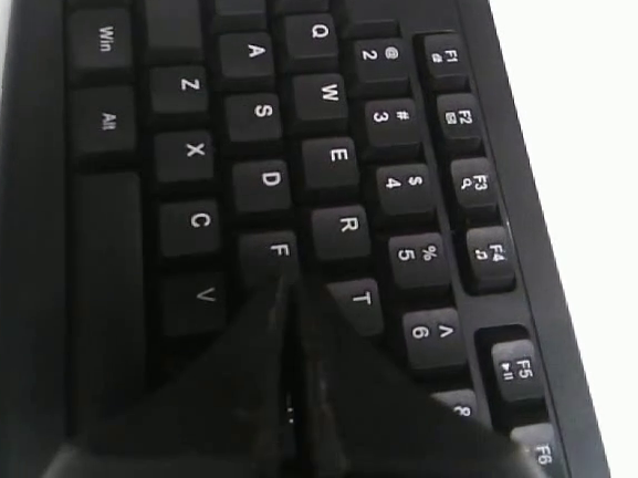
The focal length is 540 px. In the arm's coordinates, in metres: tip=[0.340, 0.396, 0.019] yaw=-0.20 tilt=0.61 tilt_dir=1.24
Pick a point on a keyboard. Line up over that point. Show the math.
Keyboard: at (233, 121)
Where the gripper would land: (284, 342)
Error right in the image ≈ -0.014 m
Error up in the image ≈ 0.056 m
Image right, in the arm's axes = (cos(yaw), sin(yaw)) = (cos(-0.20), sin(-0.20)) = (0.980, -0.199)
Image up, in the arm's axes = (-sin(yaw), cos(yaw)) = (0.199, 0.980)
Move = error right × image right + error up × image up = -0.014 × (0.980, -0.199) + 0.056 × (0.199, 0.980) = (-0.003, 0.058) m
Goal = tip + move = (0.340, 0.396) + (-0.003, 0.058) = (0.337, 0.454) m
Length of the move = √((-0.003)² + 0.058²) = 0.058 m
Lined up already (within 0.02 m)? 0.058 ≥ 0.02, so no
